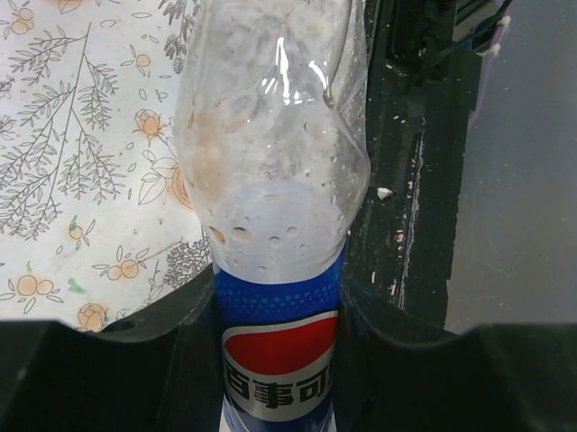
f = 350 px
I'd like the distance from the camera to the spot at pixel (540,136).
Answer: That's 404 millimetres.
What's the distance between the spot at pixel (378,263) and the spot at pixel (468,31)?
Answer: Best guess: 274 millimetres.
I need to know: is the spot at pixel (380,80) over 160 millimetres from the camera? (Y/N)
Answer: Y
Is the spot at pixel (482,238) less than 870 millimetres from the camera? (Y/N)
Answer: Y
